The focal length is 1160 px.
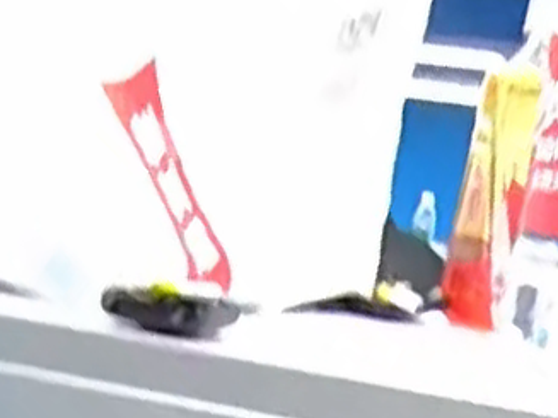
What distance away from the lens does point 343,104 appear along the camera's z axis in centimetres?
52.5

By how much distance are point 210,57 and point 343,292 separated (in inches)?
6.07

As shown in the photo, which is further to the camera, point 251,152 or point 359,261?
point 359,261

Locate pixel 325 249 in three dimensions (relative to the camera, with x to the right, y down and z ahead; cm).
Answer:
(2.2, 1.9, 54.6)

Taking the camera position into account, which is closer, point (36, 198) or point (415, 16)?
point (415, 16)

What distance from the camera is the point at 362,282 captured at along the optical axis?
573mm

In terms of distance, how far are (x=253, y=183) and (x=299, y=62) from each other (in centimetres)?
5.6

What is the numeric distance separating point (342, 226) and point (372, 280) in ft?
0.142

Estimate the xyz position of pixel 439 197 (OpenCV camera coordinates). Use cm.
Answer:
(8.8, -0.6, 64.3)

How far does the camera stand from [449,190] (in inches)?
25.45

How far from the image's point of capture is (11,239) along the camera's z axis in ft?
1.792

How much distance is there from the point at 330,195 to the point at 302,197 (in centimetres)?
1.8

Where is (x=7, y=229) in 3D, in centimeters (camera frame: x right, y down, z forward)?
(-12.9, 0.9, 54.4)

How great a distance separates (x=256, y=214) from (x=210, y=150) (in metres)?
0.047

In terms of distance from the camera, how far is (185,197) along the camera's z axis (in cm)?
44.5

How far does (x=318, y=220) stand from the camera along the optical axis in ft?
1.765

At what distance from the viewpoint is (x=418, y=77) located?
534 millimetres

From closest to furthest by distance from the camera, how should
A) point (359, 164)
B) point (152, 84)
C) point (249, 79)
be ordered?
point (152, 84)
point (249, 79)
point (359, 164)

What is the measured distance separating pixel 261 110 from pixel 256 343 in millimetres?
99

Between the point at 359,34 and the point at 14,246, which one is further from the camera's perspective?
the point at 14,246

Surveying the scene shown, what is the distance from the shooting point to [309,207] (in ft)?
1.738

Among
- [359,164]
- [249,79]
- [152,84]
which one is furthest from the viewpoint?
[359,164]

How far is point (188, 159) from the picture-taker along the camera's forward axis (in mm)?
453
